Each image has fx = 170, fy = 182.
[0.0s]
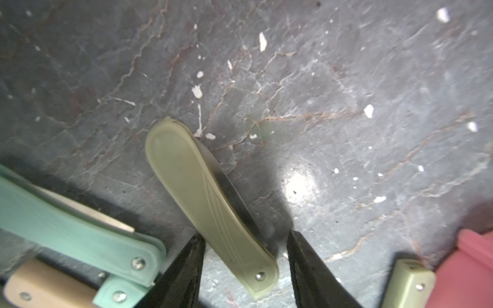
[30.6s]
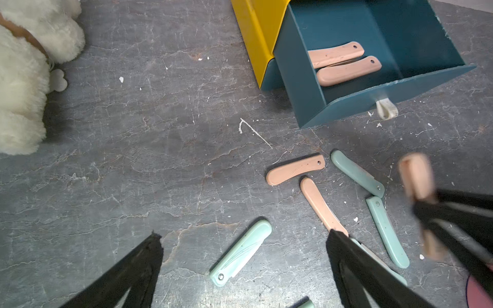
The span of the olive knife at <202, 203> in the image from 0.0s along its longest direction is 98 millimetres.
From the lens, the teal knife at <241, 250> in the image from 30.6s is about 227 millimetres away.
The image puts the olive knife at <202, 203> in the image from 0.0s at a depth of 83 millimetres.
